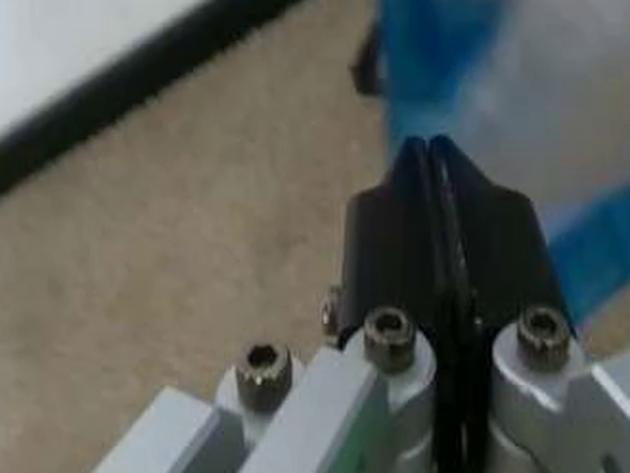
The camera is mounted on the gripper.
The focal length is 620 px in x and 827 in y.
Prompt: Please estimate how far the point at 156,282 lies from the point at 98,92. Answer in mm.
Response: 160 millimetres

Prompt: Please estimate how far the point at 62,261 lies from the point at 228,305. Answer in mm.
Response: 188 millimetres

Prompt: Please estimate how far the point at 157,100 lies from the point at 25,366. Answer in mm.
Response: 215 millimetres

Prompt: Estimate the distance from the camera to the point at 98,92. Answer in mm.
Response: 607 millimetres

Prompt: How far off is the point at 228,305 from whoever took this picture? Answer in mm.
Response: 512 millimetres

Prompt: the depth at the point at 62,261? Answer in mm.
Response: 601 millimetres

Prompt: Are the camera and the point at 157,100 more than 300 millimetres apart?
Response: yes

